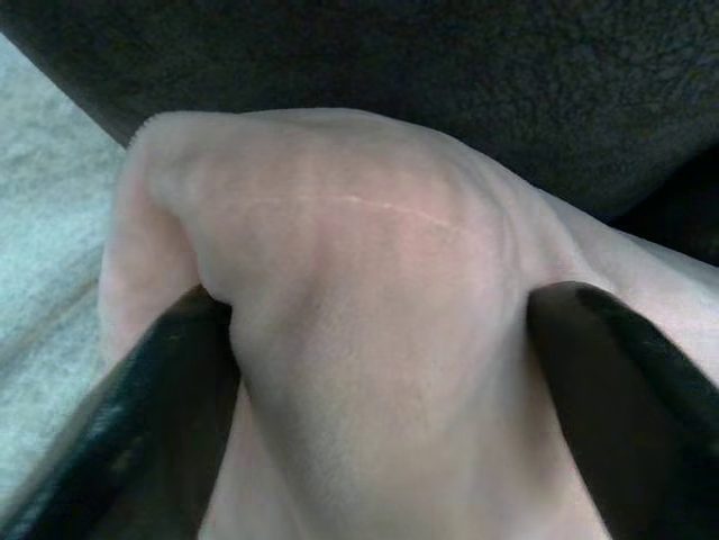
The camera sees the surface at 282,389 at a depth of 68 millimeters.
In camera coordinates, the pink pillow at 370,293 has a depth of 66 millimeters.
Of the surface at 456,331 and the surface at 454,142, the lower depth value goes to the surface at 456,331.
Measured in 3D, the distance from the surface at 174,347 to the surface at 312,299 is 20 millimeters.
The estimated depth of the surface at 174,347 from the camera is 63 millimeters.
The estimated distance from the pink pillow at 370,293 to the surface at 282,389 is 20 millimeters.
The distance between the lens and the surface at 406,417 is 67 millimeters.
